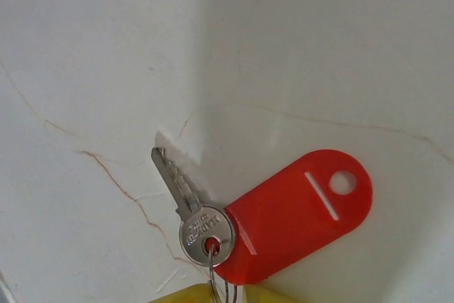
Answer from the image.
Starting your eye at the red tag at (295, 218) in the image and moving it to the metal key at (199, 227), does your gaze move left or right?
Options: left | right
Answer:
left
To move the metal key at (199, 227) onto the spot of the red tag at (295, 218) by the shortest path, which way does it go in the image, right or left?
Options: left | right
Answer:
right
